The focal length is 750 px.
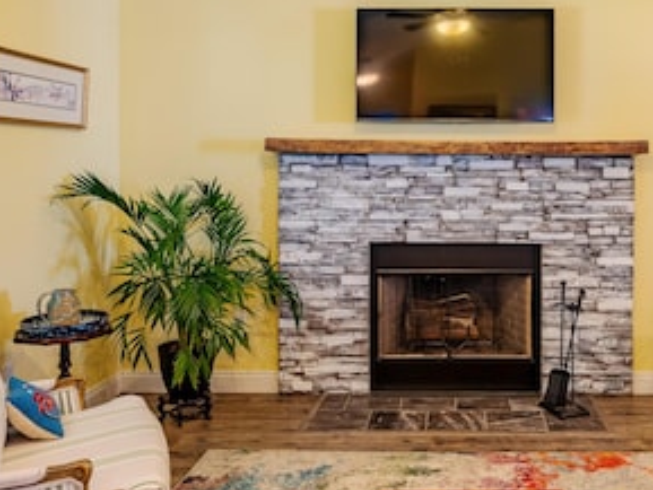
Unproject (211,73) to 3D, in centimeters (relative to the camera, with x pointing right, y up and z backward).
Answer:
(-65, 100, -443)

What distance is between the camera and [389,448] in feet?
11.8

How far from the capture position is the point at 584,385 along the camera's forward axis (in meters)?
4.23

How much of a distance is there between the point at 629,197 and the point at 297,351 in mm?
2102

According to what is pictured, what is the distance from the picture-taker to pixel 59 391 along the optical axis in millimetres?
2979

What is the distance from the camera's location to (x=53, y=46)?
3903mm

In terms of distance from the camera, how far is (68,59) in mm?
4061

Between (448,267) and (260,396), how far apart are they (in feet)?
4.27

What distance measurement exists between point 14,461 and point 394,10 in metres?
2.85

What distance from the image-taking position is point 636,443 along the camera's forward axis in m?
3.49

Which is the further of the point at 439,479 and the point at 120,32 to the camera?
the point at 120,32

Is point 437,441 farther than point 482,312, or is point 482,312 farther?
point 482,312

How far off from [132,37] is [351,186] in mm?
1548

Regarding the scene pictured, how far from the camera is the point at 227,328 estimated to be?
4.17m

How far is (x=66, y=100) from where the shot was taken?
400 cm

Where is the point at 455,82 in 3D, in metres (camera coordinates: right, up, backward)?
(0.72, 0.91, -4.08)

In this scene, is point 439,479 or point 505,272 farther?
point 505,272

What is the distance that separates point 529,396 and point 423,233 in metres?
1.09

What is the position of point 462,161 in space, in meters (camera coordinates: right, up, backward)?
(0.78, 0.48, -4.21)

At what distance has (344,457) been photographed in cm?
351

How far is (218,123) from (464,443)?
2258 millimetres
